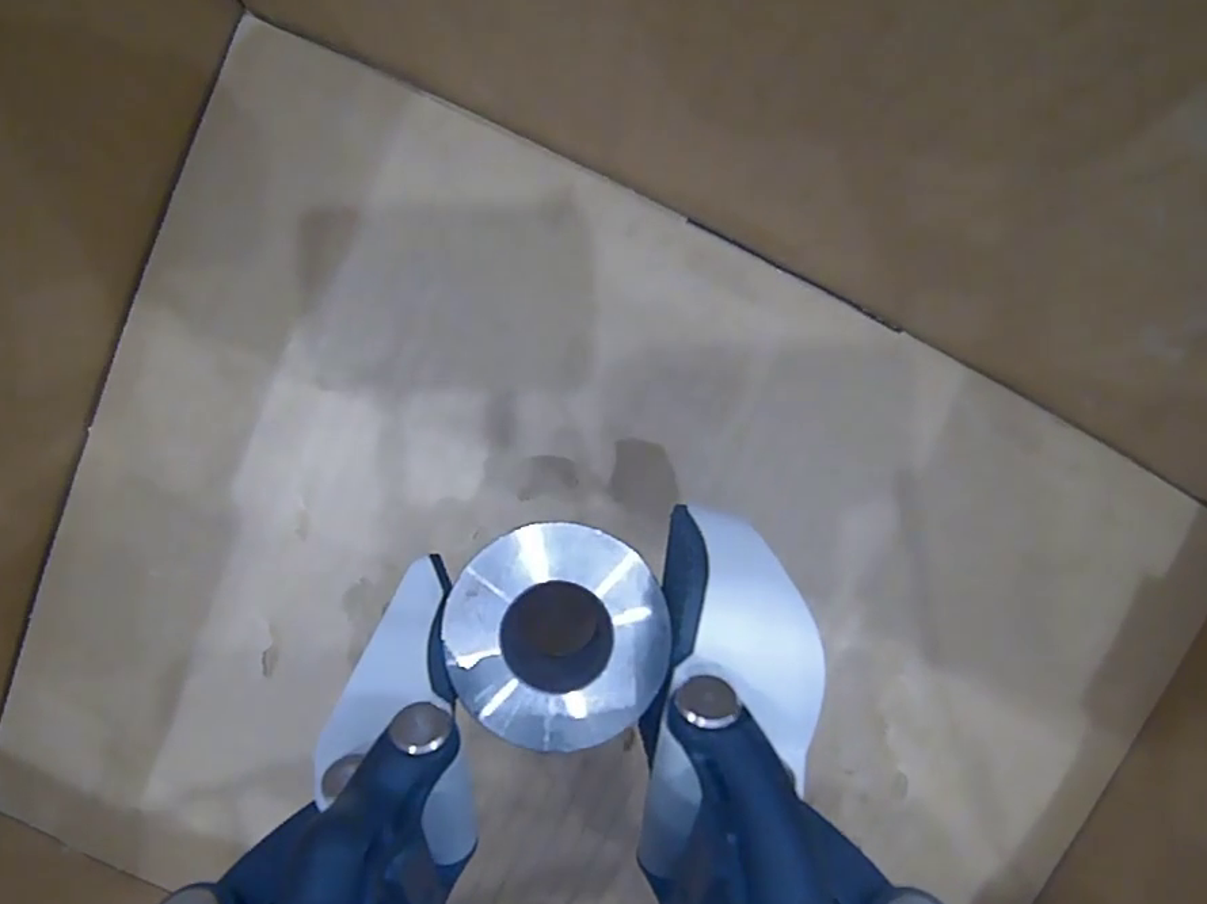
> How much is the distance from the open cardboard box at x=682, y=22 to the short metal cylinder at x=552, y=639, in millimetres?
95
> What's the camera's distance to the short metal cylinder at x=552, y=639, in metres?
0.102
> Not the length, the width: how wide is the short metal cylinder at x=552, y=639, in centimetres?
3.6
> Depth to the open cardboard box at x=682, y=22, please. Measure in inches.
3.7
